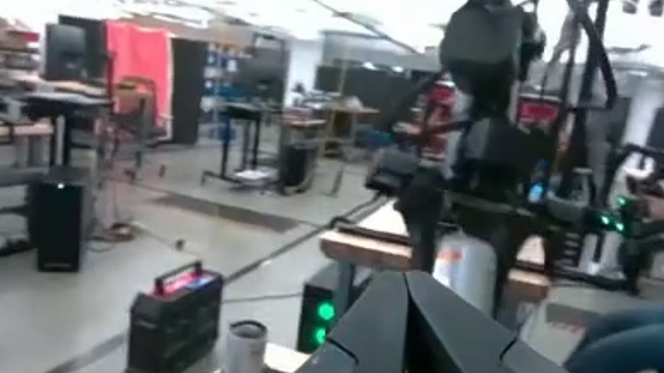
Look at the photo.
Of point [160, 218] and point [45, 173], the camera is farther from point [160, 218].
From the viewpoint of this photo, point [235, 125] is six hundred thirty centimetres away.
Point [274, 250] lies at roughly four hundred thirty-six centimetres from the camera.
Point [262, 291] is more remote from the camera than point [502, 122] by three hundred nine centimetres.
